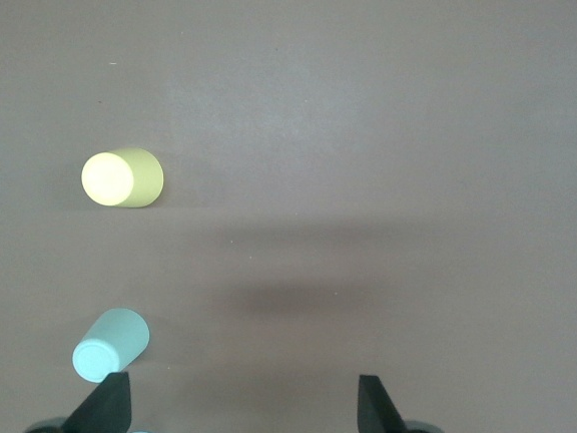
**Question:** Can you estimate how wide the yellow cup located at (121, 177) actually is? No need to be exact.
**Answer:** 6 centimeters

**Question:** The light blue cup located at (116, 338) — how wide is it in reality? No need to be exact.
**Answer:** 6 centimeters

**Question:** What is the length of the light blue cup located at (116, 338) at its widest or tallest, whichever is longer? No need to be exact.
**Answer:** 10 centimeters

